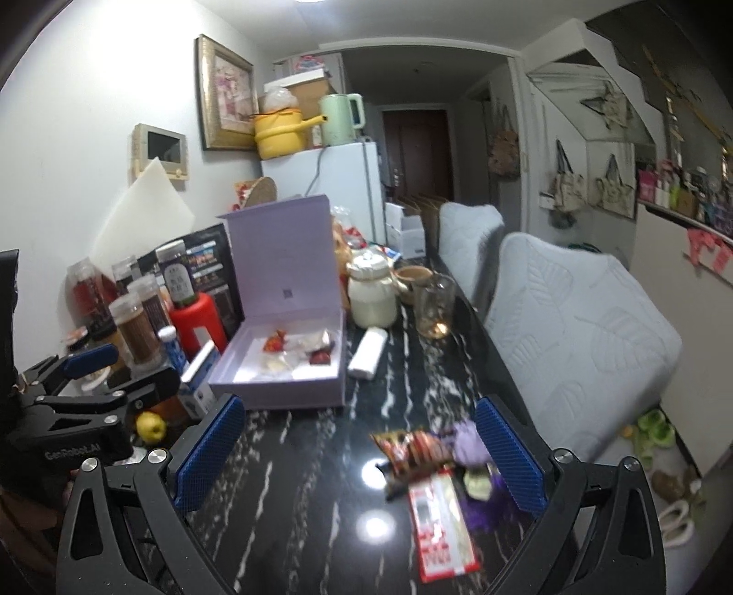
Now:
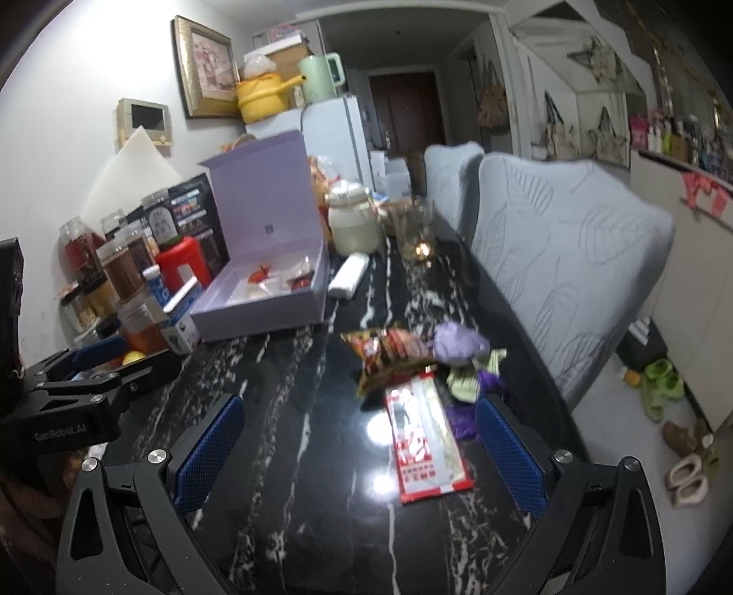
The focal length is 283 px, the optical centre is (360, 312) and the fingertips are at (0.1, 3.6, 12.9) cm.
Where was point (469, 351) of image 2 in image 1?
[485, 457]
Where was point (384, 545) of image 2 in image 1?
out of view
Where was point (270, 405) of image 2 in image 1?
[298, 491]
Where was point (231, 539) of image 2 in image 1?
out of view
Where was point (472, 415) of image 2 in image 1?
[482, 509]
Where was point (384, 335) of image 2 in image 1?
[411, 439]
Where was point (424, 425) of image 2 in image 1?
[443, 519]
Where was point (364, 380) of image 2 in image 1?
[391, 478]
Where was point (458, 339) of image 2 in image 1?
[477, 445]
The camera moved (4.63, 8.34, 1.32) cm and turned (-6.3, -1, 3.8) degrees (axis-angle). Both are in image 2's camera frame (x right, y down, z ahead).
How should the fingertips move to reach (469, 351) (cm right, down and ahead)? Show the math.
Match in image 1: (485, 457)
Lens distortion: too large to triangulate
Depth ≈ 26.4 cm
Right of the camera ≈ 10.8 cm
Down from the camera ≈ 3.9 cm
Offset = (right, down, depth) − fingertips = (10.8, 3.9, 26.4) − (0.1, 3.6, 12.9) = (10.7, 0.3, 13.5) cm
Between the fingers? no
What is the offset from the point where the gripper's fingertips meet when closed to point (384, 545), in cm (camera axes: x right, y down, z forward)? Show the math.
Match in image 1: out of view, so can't triangulate
Depth ≈ 16.0 cm
Right of the camera ≈ 1.8 cm
Down from the camera ≈ 17.8 cm
Offset = (right, down, depth) − fingertips = (1.8, 17.8, 16.0) − (0.1, 3.6, 12.9) = (1.7, 14.2, 3.1) cm
Between the fingers? no
